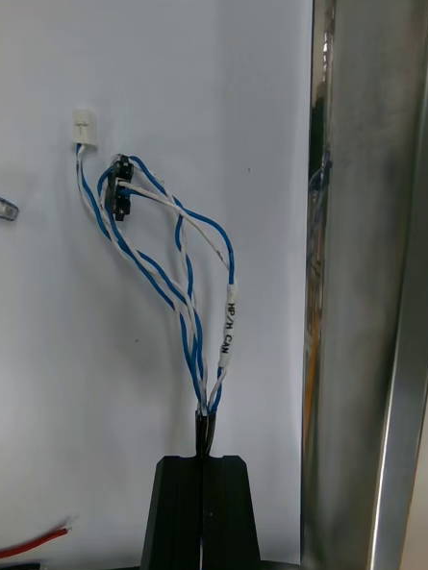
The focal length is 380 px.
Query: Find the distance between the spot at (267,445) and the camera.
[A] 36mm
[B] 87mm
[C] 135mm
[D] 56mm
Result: [C] 135mm
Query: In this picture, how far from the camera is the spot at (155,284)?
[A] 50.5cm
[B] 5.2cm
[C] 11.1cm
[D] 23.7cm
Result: [C] 11.1cm
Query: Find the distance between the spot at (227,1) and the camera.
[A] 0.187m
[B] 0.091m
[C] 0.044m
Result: [B] 0.091m
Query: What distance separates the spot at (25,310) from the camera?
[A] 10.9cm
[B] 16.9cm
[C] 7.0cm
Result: [A] 10.9cm
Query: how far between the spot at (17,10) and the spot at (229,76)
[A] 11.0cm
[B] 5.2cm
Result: [B] 5.2cm
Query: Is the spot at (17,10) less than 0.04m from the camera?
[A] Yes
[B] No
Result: [B] No
